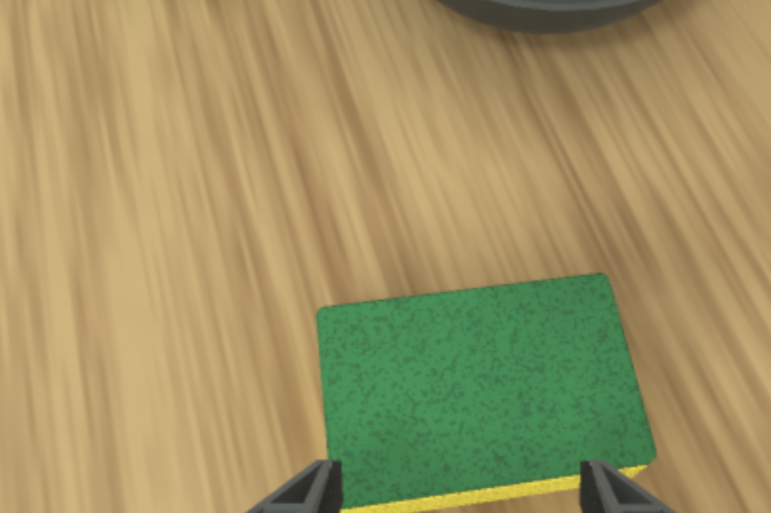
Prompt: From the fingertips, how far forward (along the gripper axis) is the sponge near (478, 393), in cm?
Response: 5.5 centimeters forward.

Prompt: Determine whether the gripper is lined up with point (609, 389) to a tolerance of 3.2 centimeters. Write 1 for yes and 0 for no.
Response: 0

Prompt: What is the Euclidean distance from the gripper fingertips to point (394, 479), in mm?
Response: The gap is 48 millimeters.

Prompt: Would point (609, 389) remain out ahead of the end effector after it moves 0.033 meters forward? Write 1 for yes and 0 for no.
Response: 1

